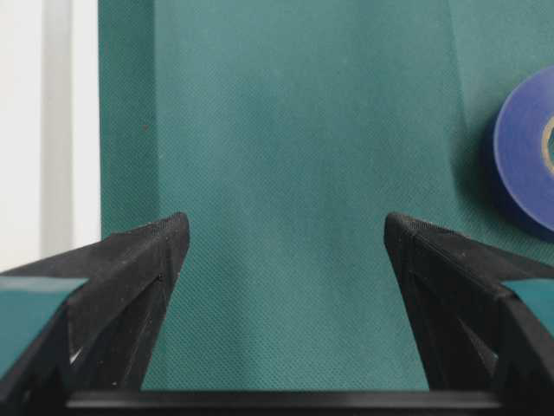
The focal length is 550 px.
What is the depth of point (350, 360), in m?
0.23
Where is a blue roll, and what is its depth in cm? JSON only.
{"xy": [520, 159], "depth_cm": 21.9}
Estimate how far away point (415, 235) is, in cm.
13.5
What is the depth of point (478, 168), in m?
0.24
